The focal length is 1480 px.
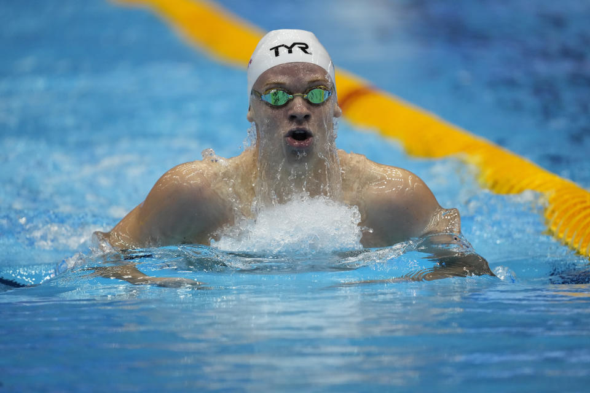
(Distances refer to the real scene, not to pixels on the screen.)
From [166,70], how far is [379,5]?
793 cm

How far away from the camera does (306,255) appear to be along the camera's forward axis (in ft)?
18.8

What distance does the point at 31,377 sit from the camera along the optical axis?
3.21m

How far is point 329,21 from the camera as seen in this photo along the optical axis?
2169cm

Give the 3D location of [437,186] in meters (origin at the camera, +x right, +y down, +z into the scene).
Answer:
(0.97, -0.07, 10.11)

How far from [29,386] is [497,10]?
1874cm

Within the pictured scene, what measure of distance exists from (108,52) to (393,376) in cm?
1353

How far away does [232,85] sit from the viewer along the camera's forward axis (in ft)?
48.0

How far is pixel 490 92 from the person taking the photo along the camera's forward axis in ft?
51.2

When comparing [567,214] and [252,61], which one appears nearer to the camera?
[252,61]

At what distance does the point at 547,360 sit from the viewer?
3354 millimetres

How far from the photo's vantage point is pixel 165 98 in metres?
14.3

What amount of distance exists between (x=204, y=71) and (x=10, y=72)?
7.11ft

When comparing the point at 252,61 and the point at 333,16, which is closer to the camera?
the point at 252,61

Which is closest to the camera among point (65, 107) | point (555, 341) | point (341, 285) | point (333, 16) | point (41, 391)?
point (41, 391)

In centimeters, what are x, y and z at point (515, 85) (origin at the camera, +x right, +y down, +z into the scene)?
(238, -120, 1594)

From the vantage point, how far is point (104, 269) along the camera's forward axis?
17.9ft

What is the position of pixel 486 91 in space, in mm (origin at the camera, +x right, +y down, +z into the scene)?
(2021, -1106, 15602)

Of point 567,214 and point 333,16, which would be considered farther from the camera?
point 333,16

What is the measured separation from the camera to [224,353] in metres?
3.53

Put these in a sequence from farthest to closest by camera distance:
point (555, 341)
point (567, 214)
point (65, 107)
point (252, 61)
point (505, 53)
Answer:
point (505, 53)
point (65, 107)
point (567, 214)
point (252, 61)
point (555, 341)

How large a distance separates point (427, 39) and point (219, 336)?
1588 centimetres

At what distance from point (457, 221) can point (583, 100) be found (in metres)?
9.29
